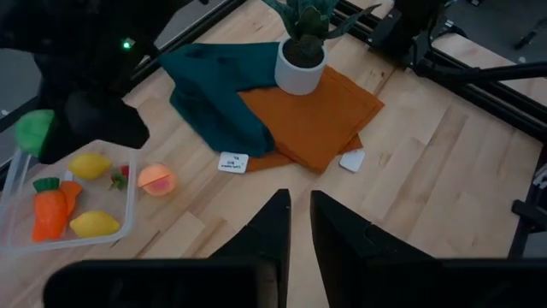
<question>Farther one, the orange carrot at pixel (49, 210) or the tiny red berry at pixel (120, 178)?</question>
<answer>tiny red berry</answer>
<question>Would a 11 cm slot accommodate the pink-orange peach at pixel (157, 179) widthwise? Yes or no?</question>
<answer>Yes.</answer>
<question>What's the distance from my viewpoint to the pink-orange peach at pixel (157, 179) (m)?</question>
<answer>0.428</answer>
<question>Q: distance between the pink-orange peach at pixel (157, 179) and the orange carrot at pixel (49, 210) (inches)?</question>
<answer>6.2</answer>
